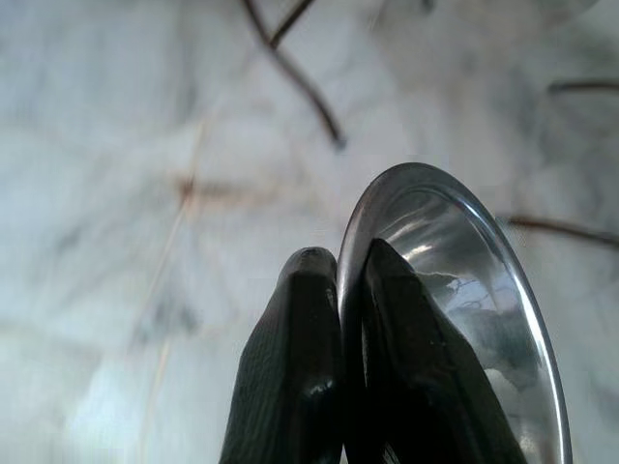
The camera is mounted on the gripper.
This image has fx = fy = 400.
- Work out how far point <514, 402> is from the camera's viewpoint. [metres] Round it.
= 0.16
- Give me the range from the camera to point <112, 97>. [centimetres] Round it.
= 81
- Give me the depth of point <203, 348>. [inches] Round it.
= 26
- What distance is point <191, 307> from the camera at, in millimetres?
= 676
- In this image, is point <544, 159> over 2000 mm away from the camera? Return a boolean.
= False
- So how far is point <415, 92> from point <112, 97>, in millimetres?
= 659
